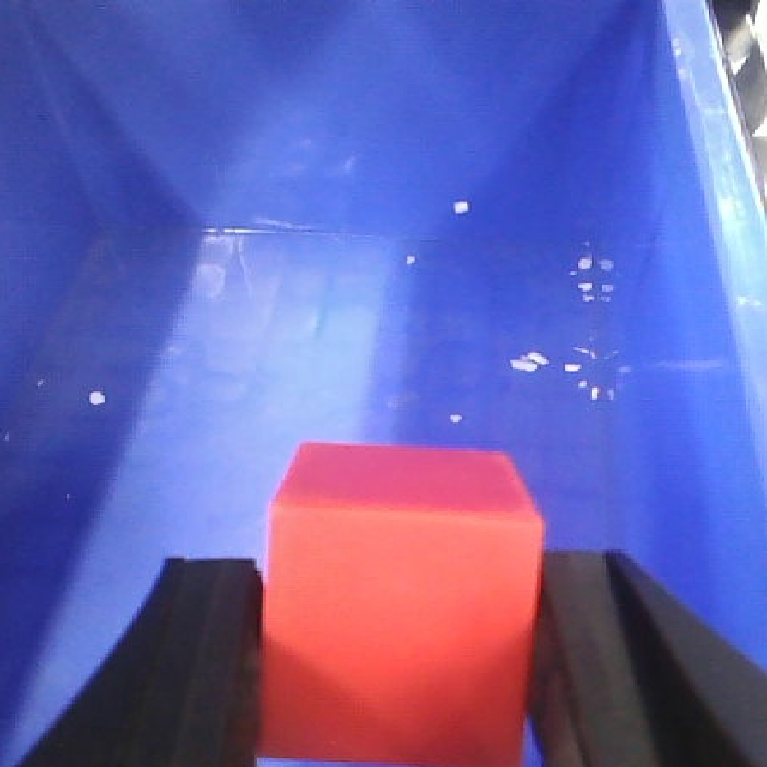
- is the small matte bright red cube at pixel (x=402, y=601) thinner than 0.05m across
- yes
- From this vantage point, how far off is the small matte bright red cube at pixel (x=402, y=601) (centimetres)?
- 10.4cm
